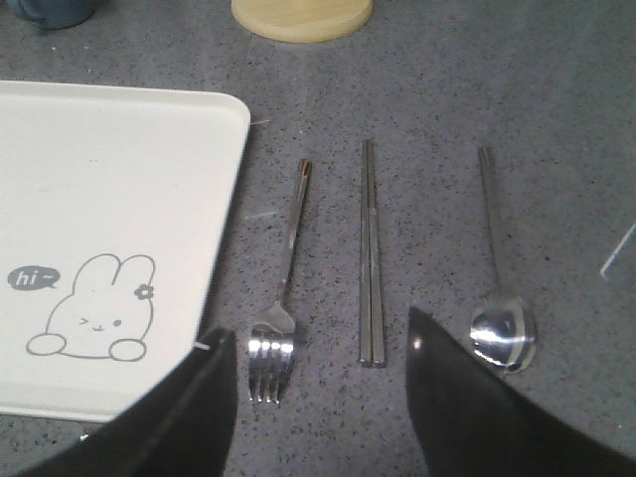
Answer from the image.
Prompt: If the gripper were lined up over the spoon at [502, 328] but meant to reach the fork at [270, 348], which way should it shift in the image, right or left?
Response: left

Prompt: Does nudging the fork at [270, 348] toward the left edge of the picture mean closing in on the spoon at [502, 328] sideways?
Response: no

